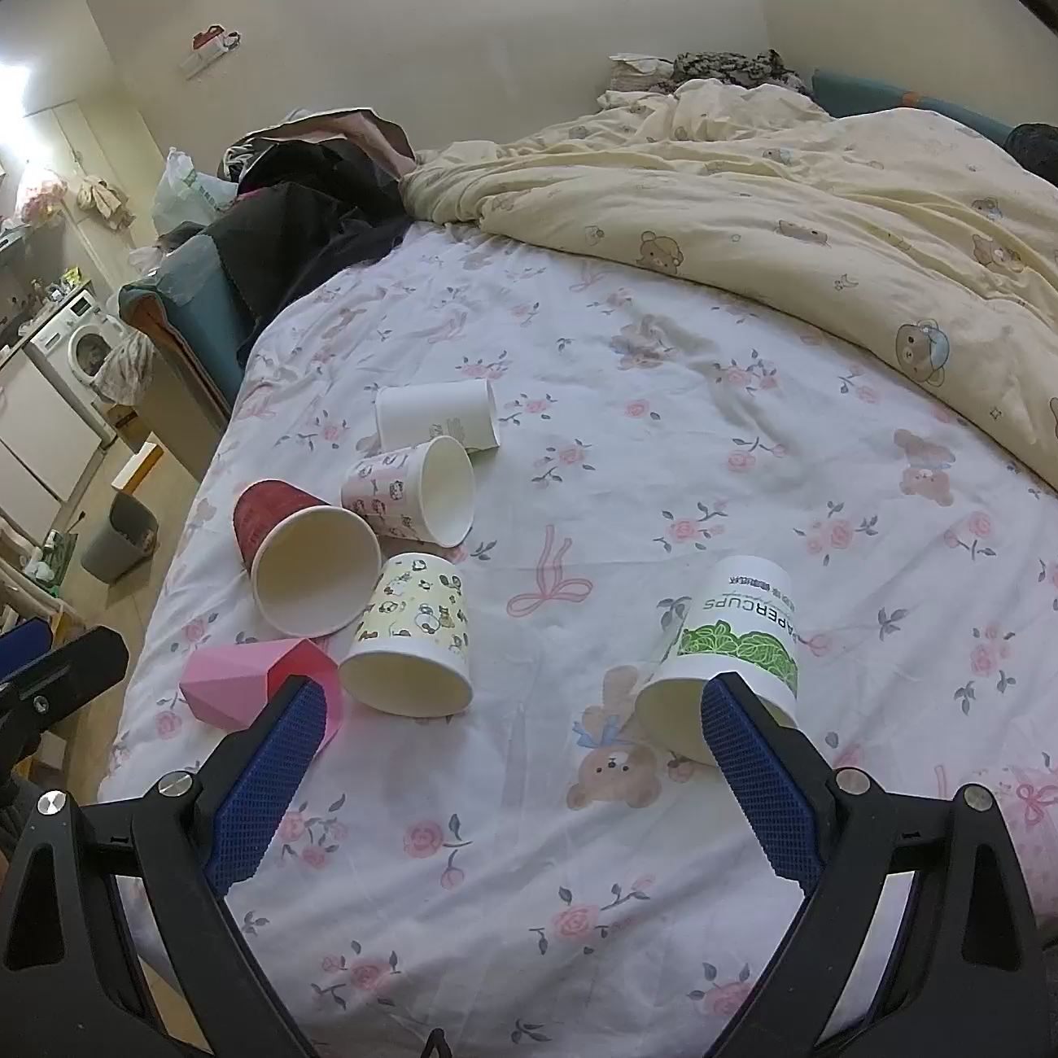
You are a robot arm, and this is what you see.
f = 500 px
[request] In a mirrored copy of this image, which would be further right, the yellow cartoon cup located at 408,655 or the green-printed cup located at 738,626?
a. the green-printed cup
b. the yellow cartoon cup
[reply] b
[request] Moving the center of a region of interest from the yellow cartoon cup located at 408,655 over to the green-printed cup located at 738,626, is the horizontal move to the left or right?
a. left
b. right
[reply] b
